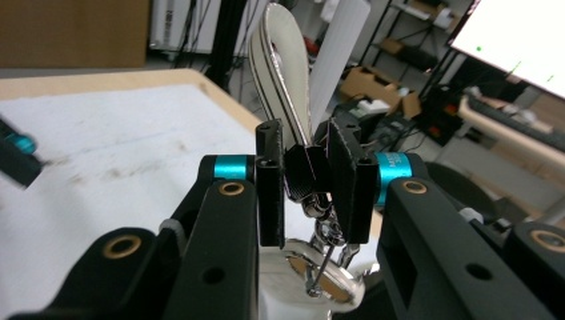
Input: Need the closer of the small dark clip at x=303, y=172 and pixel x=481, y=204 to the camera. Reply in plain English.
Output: The small dark clip at x=303, y=172 and pixel x=481, y=204 differ in depth, and the closer of them is the small dark clip at x=303, y=172.
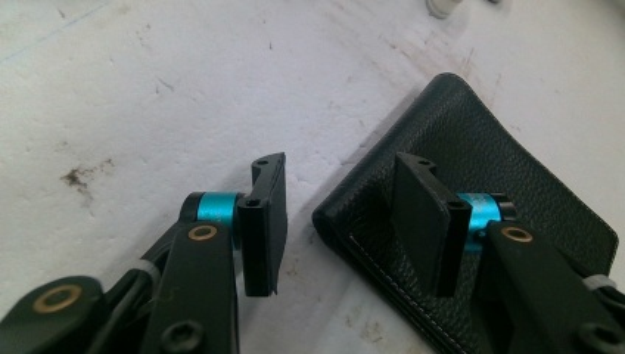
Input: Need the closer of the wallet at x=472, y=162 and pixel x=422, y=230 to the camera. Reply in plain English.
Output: The wallet at x=472, y=162 and pixel x=422, y=230 differ in depth, and the closer of them is pixel x=422, y=230.
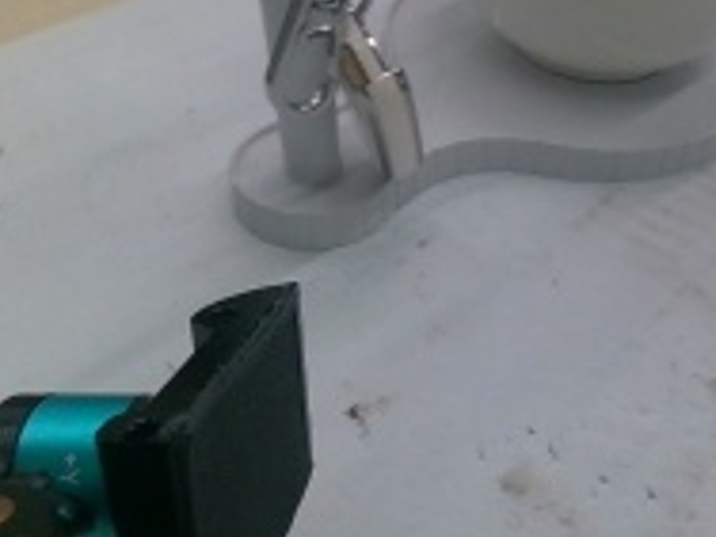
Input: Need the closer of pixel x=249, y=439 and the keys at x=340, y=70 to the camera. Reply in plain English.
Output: Pixel x=249, y=439 and the keys at x=340, y=70 differ in depth, and the closer of them is pixel x=249, y=439.
